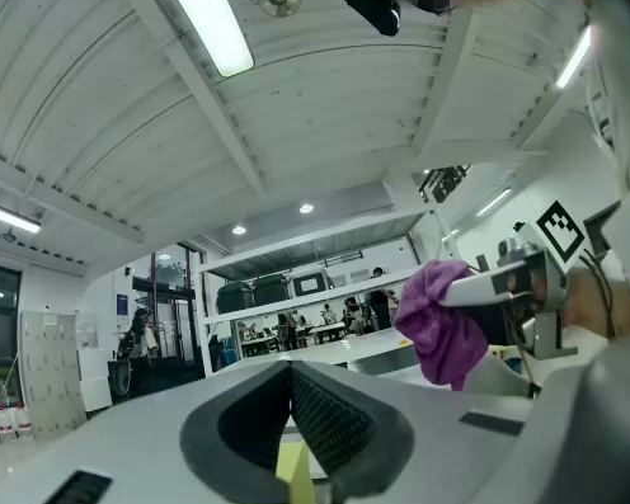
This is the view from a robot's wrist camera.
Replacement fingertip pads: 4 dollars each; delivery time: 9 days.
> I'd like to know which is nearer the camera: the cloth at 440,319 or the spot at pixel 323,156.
The cloth at 440,319
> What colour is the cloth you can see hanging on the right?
The cloth is purple.
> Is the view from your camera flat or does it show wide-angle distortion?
Strong wide-angle distortion
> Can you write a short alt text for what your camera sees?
A gripper's view of a table in a bright indoor workspace, with a cloth held up on the right and shelving behind.
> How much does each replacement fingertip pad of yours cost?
Each replacement fingertip pad costs 4 dollars.
